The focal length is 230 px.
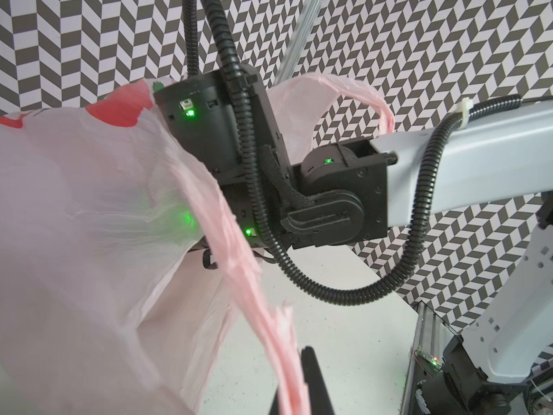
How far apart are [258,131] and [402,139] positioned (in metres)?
0.098

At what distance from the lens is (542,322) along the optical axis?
9.00 inches

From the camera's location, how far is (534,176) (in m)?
0.142

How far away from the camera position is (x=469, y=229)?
55.7 cm

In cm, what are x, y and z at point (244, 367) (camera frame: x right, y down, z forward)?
(-4.0, 19.3, 28.9)

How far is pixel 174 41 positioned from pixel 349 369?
2.162ft

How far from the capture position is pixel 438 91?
1.797 feet

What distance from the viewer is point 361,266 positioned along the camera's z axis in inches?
24.16

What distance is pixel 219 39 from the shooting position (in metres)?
0.127

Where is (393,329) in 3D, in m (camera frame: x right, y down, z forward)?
(0.258, 0.252, 0.482)

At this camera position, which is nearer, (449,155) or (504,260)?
(449,155)

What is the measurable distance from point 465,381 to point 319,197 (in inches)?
14.45

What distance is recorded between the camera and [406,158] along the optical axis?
0.463 feet

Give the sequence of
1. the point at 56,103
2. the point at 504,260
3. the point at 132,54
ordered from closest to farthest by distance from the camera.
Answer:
1. the point at 56,103
2. the point at 132,54
3. the point at 504,260

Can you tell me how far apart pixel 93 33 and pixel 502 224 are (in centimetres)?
89.3

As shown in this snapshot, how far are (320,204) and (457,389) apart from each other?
38.8cm

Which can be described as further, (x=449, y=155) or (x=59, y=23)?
(x=59, y=23)

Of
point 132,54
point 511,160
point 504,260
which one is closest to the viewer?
point 511,160

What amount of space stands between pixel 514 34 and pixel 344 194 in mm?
631

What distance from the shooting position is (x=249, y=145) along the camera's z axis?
14.4 centimetres

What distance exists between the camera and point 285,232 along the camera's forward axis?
16.1 cm

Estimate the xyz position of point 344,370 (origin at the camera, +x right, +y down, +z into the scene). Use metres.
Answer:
(0.108, 0.243, 0.348)

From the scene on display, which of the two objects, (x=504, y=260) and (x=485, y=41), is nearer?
(x=485, y=41)
